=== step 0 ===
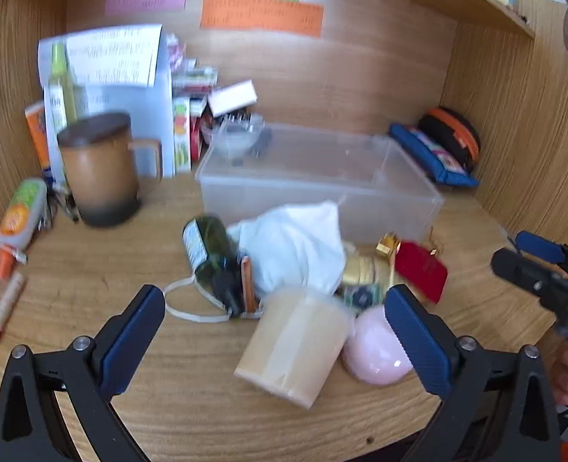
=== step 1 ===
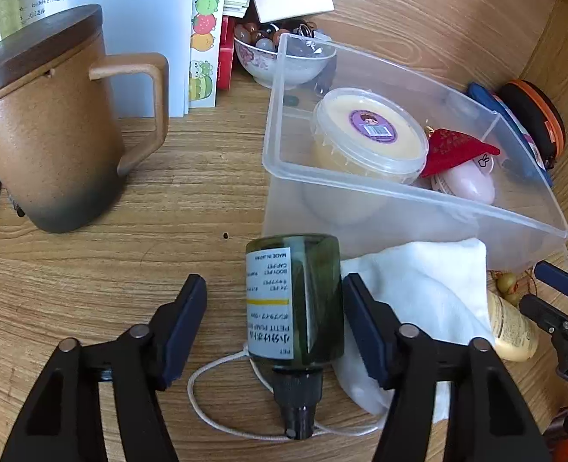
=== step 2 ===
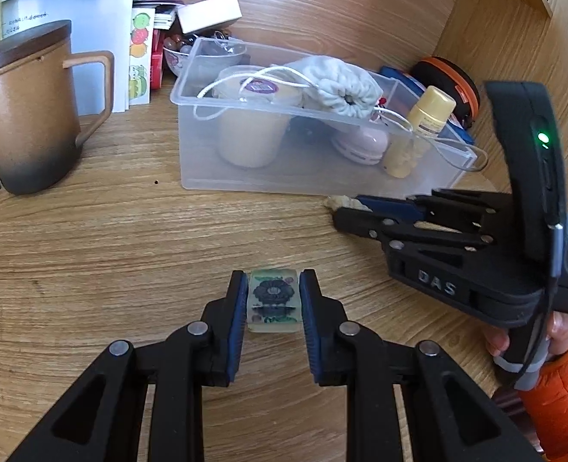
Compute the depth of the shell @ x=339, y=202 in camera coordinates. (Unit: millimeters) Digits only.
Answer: 200
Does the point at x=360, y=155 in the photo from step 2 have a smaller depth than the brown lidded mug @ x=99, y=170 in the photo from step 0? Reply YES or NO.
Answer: YES
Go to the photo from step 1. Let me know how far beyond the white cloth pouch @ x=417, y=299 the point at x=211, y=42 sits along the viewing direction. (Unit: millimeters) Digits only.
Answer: 57
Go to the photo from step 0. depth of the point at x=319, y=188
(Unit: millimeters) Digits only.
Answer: 238
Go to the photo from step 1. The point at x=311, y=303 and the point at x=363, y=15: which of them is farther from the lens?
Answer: point at x=363, y=15
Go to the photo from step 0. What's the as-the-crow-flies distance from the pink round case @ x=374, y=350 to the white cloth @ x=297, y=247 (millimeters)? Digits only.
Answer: 101
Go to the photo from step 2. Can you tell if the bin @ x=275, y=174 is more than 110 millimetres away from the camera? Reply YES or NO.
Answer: YES
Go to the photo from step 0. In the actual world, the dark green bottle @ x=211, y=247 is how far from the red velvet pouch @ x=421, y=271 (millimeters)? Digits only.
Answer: 191
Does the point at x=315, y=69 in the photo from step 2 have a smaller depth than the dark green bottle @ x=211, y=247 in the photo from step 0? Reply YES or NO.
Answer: YES
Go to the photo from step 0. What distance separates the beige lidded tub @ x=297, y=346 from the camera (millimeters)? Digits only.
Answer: 141
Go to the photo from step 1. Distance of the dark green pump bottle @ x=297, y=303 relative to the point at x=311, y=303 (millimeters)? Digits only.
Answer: 5
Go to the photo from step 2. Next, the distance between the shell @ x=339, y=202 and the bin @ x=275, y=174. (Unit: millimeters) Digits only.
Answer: 55
